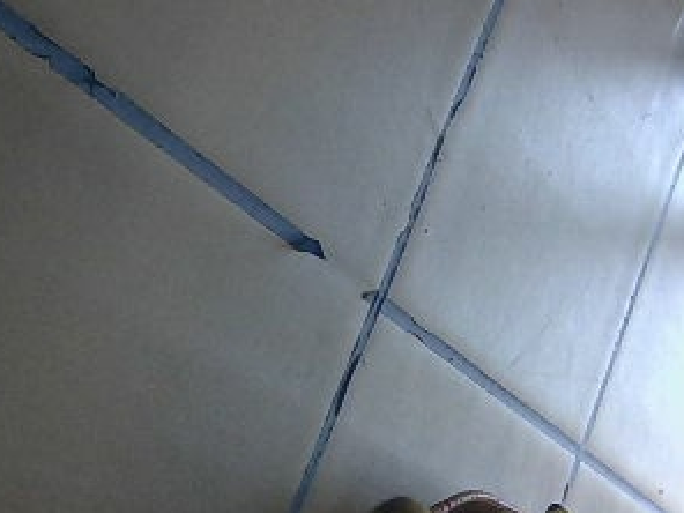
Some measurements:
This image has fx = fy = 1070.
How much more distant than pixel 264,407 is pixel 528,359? About 10.3 inches.
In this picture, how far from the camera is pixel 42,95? Looks like 17.0 inches.
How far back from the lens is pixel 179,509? 21.7 inches.
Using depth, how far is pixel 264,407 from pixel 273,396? Estimated: 0.3 inches.
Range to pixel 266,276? The depth is 22.5 inches.
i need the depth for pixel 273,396 23.5 inches or so.
